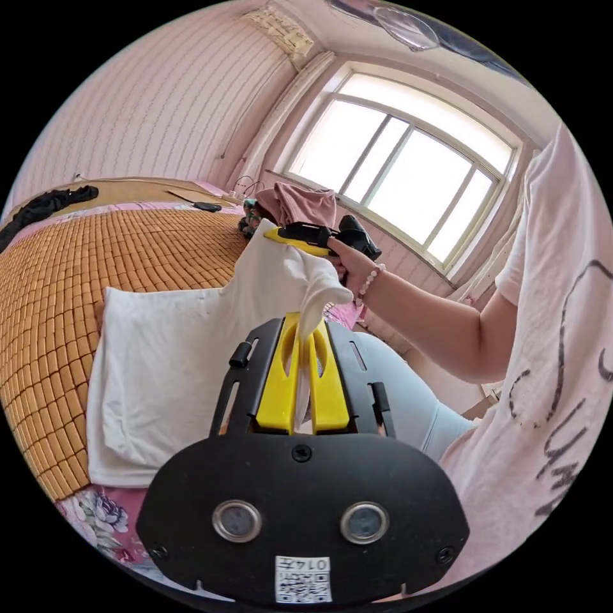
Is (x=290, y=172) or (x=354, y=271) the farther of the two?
(x=290, y=172)

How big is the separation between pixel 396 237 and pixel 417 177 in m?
0.69

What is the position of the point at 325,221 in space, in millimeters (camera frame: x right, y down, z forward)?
(80, -431, 793)

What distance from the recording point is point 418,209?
54.76 inches

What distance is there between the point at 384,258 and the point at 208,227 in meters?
1.51

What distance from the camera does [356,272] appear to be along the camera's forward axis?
0.931 ft

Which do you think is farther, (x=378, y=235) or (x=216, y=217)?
(x=378, y=235)

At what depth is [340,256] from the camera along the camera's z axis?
288 mm

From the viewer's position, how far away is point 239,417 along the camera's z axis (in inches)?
2.33

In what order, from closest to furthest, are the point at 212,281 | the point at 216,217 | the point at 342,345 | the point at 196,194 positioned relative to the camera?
the point at 342,345 < the point at 212,281 < the point at 216,217 < the point at 196,194

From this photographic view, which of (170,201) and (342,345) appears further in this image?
(170,201)

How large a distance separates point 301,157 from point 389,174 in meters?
1.07

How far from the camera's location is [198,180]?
1.47 metres

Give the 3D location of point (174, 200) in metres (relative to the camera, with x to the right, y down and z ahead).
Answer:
(-0.806, -0.667, 0.767)

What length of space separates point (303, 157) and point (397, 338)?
2.40 m

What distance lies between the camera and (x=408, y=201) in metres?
1.40

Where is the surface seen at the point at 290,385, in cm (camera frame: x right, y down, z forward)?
(-0.8, 3.1, 7.4)

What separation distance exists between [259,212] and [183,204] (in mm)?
550

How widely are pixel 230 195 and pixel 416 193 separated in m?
1.71

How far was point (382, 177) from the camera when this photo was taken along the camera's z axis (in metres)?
1.40

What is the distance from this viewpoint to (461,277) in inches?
49.06

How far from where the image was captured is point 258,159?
158.6 centimetres

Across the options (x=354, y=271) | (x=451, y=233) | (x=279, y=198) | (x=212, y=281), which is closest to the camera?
(x=354, y=271)
